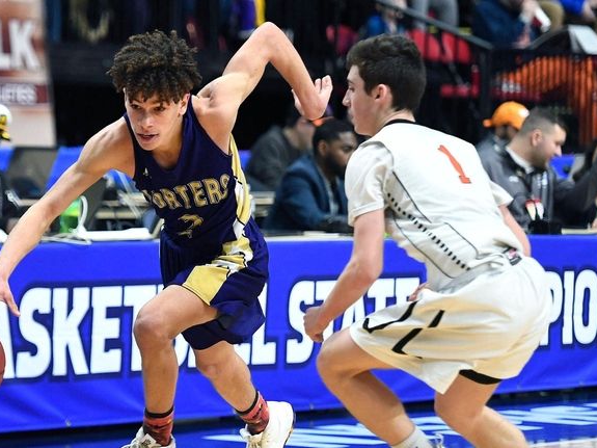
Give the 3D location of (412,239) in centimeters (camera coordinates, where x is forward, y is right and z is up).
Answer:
(814, 40, -5)

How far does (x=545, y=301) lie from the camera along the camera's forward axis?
27.0 feet

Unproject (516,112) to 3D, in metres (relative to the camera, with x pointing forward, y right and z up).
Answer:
(18.74, 1.77, 0.90)

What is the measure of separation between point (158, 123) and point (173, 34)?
21.5 inches

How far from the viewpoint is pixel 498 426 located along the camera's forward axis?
325 inches

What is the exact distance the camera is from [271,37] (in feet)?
32.7

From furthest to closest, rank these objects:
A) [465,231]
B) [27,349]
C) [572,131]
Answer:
[572,131], [27,349], [465,231]

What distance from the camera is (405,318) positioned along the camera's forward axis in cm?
807

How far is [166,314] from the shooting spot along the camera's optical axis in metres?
9.38

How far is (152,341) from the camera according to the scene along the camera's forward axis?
9.39m

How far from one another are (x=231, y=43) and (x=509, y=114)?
6299mm

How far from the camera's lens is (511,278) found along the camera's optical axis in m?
8.03

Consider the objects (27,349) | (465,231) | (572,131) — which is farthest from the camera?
(572,131)

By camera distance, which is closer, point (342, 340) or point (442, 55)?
point (342, 340)

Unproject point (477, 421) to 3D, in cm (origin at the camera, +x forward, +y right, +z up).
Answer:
(820, 63, -70)

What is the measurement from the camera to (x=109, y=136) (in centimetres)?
919

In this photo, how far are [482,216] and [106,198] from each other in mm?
8300

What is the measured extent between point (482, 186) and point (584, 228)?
28.6ft

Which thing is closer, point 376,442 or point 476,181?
point 476,181

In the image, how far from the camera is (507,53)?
23796 millimetres

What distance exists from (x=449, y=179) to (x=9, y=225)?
5758 mm

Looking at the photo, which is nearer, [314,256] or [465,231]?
[465,231]

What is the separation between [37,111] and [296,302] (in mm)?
7597
